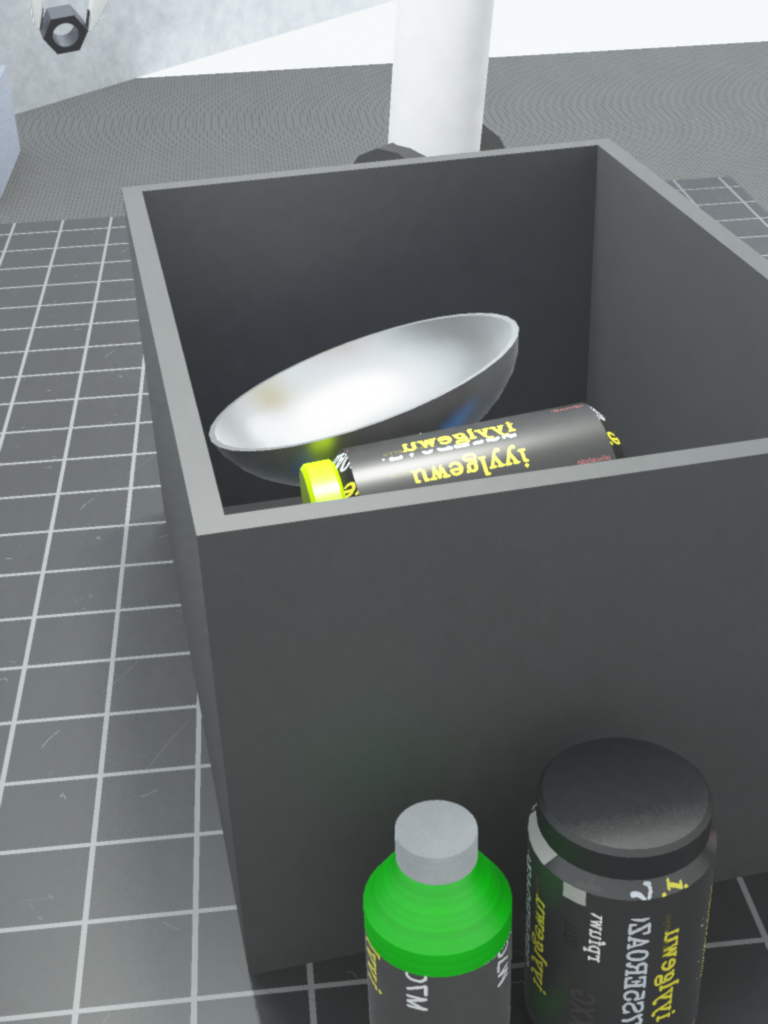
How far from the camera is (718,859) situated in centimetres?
63.2

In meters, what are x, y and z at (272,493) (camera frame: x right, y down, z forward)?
(-0.074, -0.012, 0.937)

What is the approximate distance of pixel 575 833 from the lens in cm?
50.4

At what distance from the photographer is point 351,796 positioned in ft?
1.852

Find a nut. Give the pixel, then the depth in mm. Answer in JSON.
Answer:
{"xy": [69, 39], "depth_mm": 1384}

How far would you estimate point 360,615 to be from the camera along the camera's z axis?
52.2 cm

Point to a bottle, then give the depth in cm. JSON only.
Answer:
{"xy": [438, 925], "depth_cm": 50.7}

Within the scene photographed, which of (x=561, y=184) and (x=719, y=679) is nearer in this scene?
(x=719, y=679)

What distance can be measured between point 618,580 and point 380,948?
0.163 m

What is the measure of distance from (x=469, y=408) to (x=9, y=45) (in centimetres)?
425.9

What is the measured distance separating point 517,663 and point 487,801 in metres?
0.069

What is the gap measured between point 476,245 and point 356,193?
0.085 meters

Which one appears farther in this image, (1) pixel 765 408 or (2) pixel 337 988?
(1) pixel 765 408

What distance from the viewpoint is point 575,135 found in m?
4.166

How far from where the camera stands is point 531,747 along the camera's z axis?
22.56 inches

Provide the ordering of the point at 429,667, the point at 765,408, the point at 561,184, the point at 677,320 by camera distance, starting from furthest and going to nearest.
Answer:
the point at 561,184, the point at 677,320, the point at 765,408, the point at 429,667

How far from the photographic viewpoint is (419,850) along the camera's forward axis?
504 millimetres

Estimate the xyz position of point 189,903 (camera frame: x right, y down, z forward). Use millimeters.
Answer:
(-88, 176, 638)

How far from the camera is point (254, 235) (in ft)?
2.777
